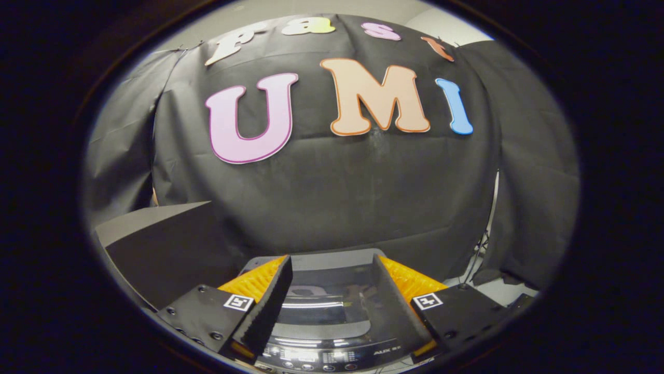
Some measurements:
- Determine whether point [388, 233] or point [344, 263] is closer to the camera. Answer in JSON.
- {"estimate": "point [344, 263]"}
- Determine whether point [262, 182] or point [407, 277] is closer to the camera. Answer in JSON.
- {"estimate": "point [407, 277]"}
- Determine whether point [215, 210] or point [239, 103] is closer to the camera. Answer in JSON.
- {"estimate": "point [239, 103]"}
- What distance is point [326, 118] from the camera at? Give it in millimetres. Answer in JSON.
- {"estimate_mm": 416}
